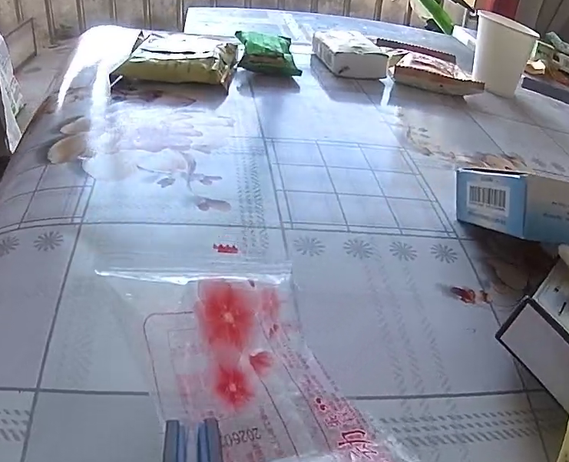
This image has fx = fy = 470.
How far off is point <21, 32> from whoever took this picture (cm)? 168.7
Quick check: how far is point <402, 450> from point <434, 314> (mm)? 72
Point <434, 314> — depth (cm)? 20.6
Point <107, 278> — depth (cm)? 19.4
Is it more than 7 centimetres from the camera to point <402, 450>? Yep
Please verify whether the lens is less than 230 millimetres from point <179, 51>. Nope
